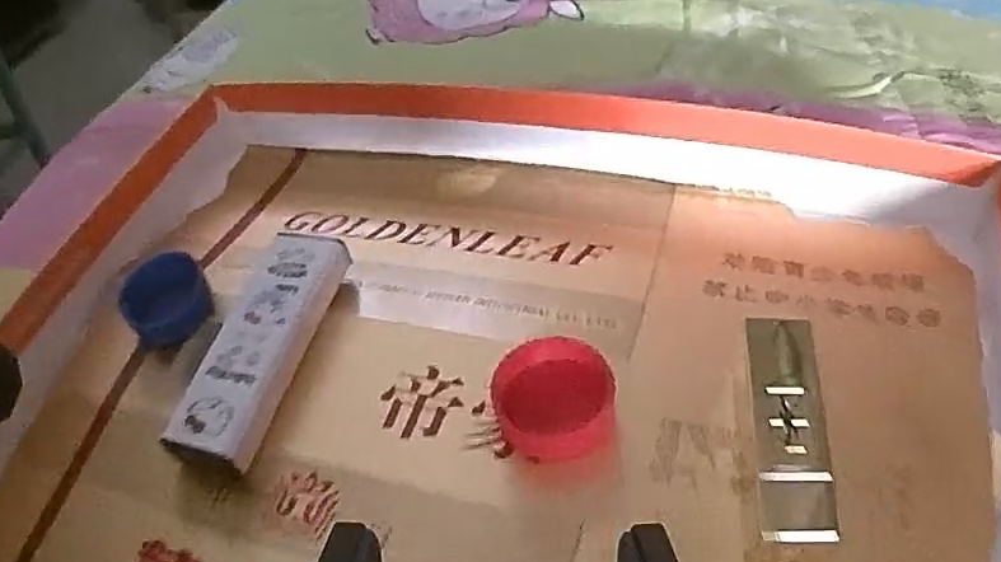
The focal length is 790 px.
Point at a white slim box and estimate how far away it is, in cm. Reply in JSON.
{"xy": [256, 364], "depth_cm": 20.7}
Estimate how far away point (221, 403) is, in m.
0.200
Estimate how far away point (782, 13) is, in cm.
35.4
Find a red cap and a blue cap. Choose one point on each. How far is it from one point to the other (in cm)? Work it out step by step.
Red cap: pixel (555, 399), depth ≈ 19.0 cm
Blue cap: pixel (163, 296), depth ≈ 23.0 cm
Offset across the image ≈ 12.2 cm
Depth offset = 23.0 - 19.0 = 4.0 cm
Straight-line distance = √(offset across the image² + depth offset²) = √(12.2² + 4.0²) = 12.8 cm
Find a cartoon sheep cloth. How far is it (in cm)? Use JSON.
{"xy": [648, 8], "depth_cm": 36.4}
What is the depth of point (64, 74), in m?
1.981
